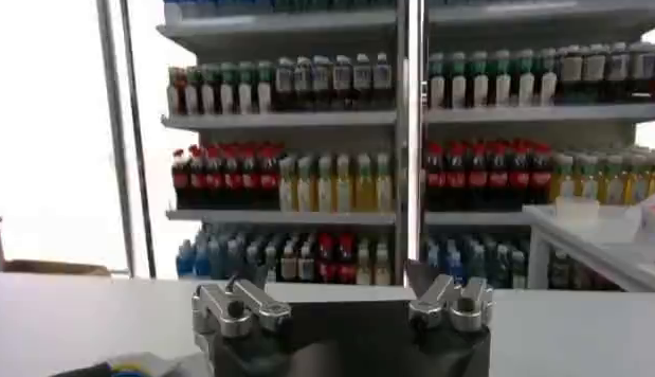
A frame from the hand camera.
So how much further back is the spot at pixel (x=82, y=138) than the spot at pixel (x=213, y=78), then?
Answer: 2.5 ft.
So how much further back is the spot at pixel (x=42, y=56) than the spot at pixel (x=220, y=246), then?
Answer: 2.2 ft.
So how much further back is the spot at pixel (x=286, y=272) than the spot at pixel (x=38, y=358), then?
Answer: 3.1 ft.
What's the distance to the spot at pixel (x=520, y=167) from the camera position?
Answer: 3.9 ft.
Distance, the spot at pixel (x=220, y=246) to the spot at pixel (x=213, y=78)?
Answer: 2.1 ft.
